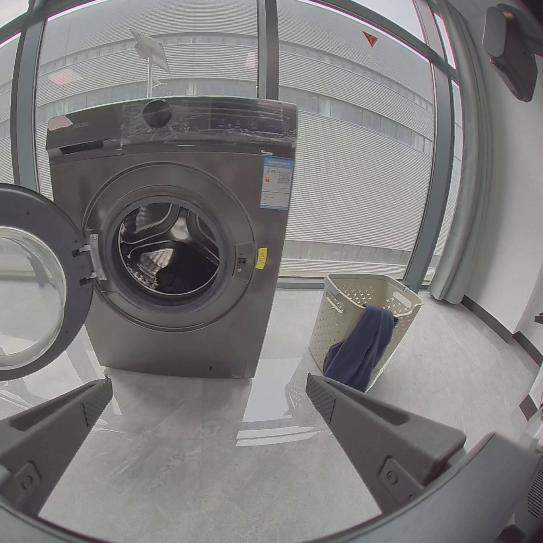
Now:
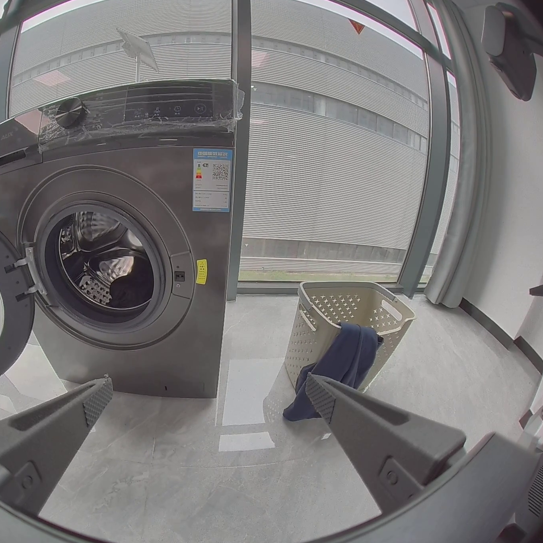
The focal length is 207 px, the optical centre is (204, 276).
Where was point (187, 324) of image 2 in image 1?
[242, 305]
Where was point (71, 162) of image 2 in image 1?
[153, 157]
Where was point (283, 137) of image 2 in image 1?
[303, 143]
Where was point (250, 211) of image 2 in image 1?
hidden
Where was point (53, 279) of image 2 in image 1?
[115, 265]
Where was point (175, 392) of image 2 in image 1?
[218, 373]
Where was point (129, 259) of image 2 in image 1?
[168, 251]
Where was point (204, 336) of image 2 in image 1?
[255, 316]
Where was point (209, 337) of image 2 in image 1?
[259, 317]
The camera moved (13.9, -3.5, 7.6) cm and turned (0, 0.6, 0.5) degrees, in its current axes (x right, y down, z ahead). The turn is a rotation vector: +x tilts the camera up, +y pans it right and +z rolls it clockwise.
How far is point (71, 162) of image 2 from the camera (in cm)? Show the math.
Match in image 1: (153, 157)
Lens distortion: too large to triangulate
Estimated depth ≈ 32.2 cm
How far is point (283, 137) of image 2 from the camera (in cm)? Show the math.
Match in image 1: (303, 143)
Lens distortion: too large to triangulate
Estimated depth ≈ 94.1 cm
